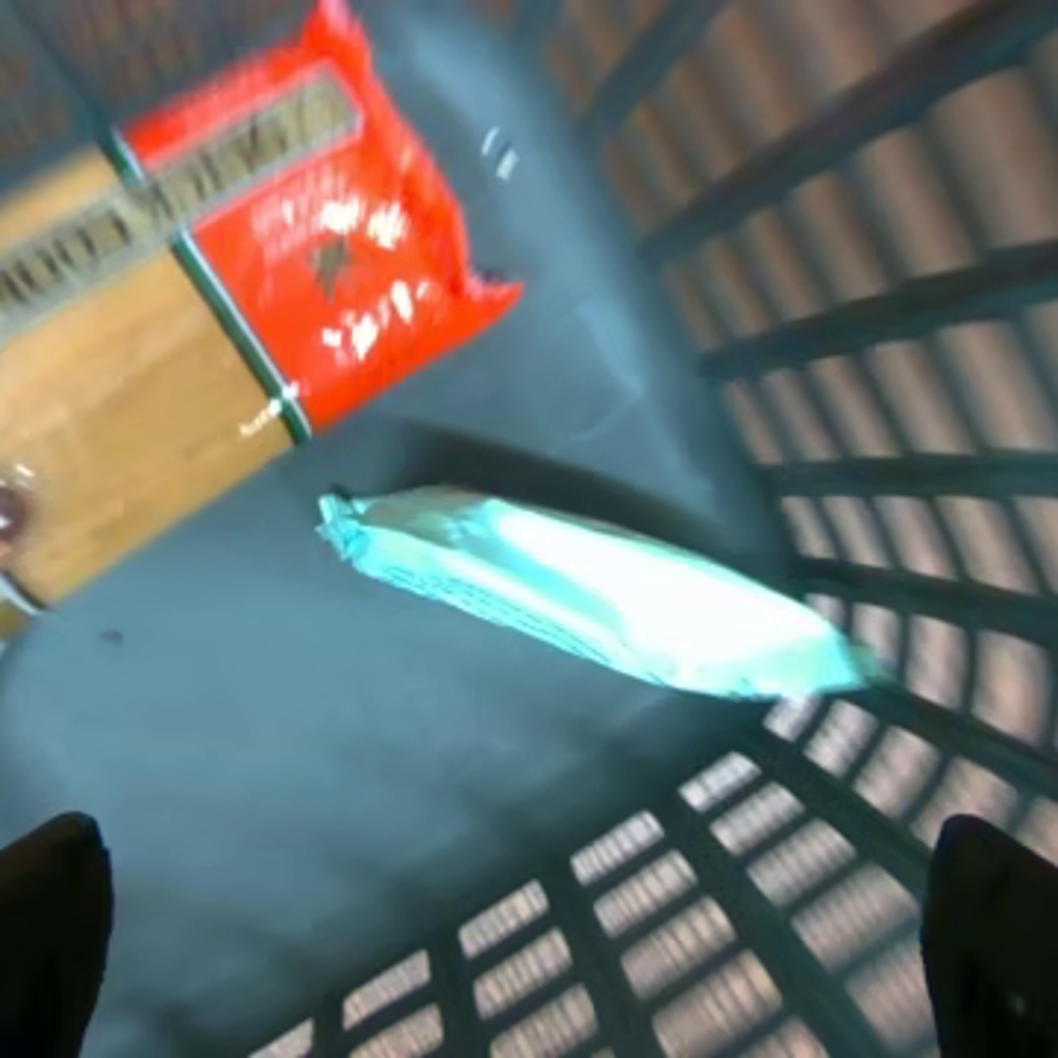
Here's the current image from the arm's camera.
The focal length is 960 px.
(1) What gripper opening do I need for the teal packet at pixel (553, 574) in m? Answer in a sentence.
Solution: It's about 0.035 metres across.
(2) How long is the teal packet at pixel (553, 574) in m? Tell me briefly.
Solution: 0.151 metres or so.
